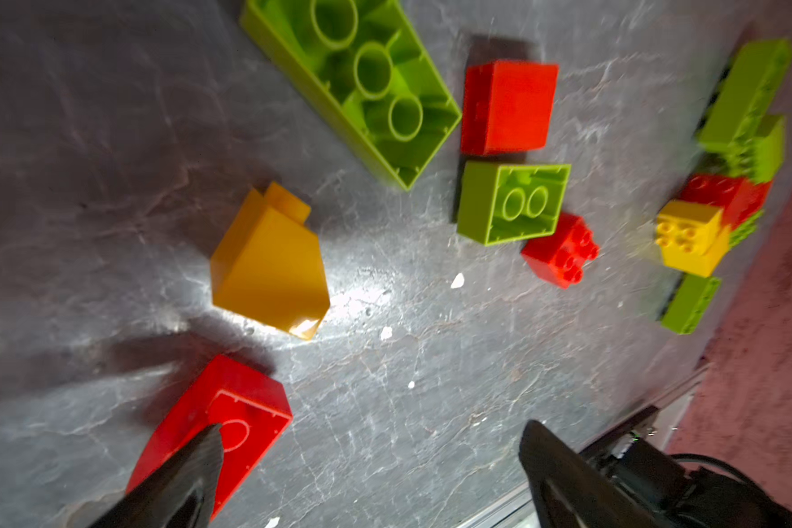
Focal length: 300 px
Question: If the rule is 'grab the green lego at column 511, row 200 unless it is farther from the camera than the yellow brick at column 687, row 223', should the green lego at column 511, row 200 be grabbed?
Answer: yes

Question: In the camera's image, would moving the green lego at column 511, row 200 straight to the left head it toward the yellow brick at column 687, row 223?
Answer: no

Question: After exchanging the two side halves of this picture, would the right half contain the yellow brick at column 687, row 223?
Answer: no

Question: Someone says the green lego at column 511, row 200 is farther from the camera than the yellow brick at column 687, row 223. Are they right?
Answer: no

